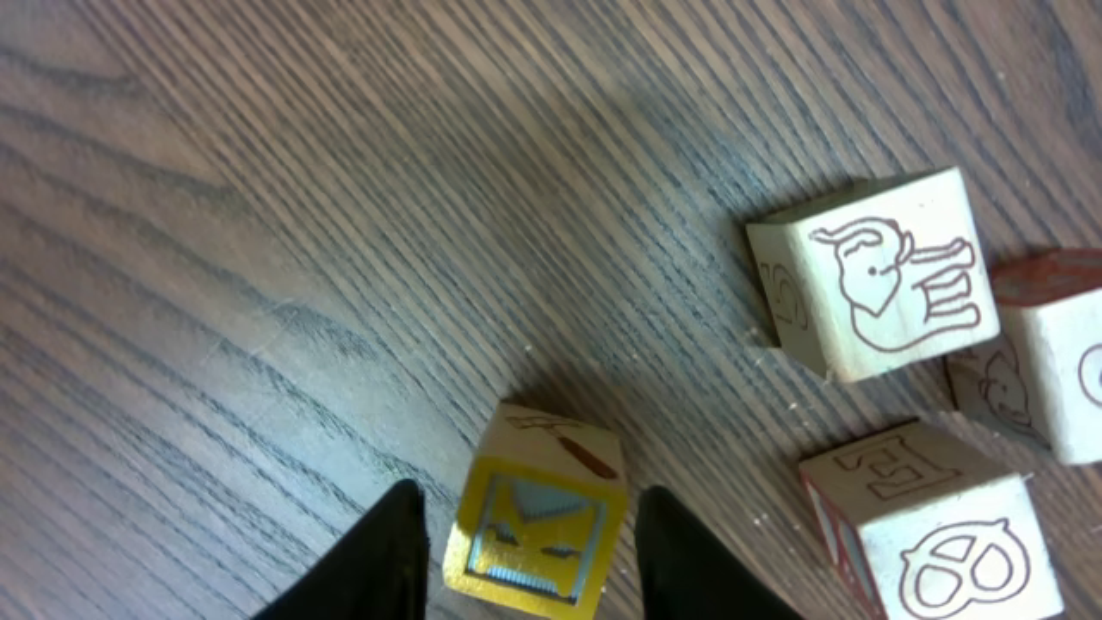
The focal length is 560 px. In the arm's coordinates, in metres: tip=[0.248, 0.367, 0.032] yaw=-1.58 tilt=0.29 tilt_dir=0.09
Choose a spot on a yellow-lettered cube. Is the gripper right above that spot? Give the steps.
Yellow-lettered cube: at (544, 491)
Going straight down, the gripper lands at: (546, 492)
Gap right in the image ≈ 0.000 m
Gap up in the image ≈ 0.001 m
Image right, in the arm's axes = (cos(yaw), sin(yaw)) = (cos(-1.58), sin(-1.58)) = (-0.009, -1.000)
Image up, in the arm's axes = (-sin(yaw), cos(yaw)) = (1.000, -0.009)
Move = gap right × image right + gap up × image up = 0.000 × (-0.009, -1.000) + 0.001 × (1.000, -0.009) = (0.001, 0.000) m
New position = tip + move = (0.248, 0.367) + (0.001, 0.000) = (0.249, 0.367) m
Distance to move = √(0.001² + 0.000²) = 0.001 m
Lined up (within 0.02 m)? 0.001 < 0.02, so yes
